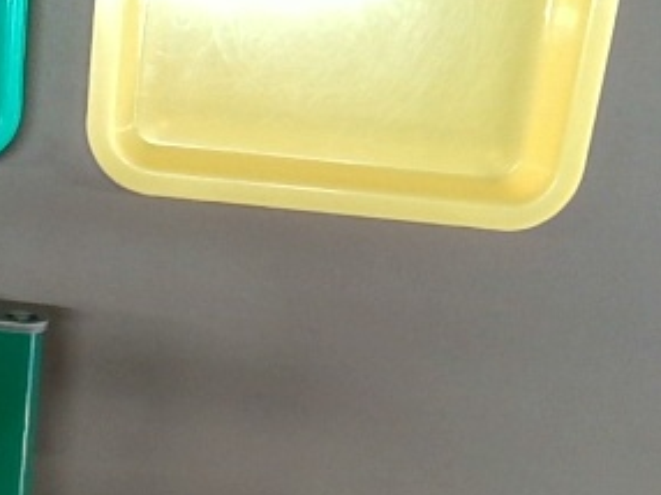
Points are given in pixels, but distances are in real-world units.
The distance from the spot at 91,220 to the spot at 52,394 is 109mm.
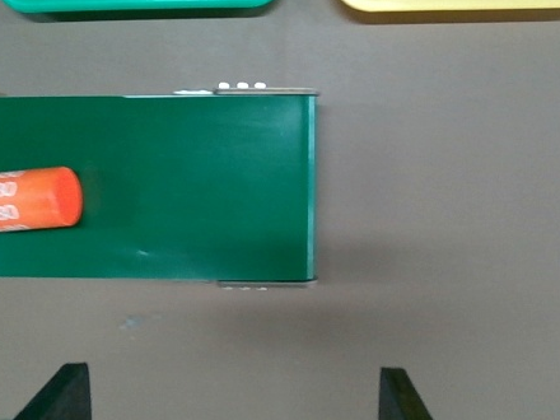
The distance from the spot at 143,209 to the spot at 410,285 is 260mm.
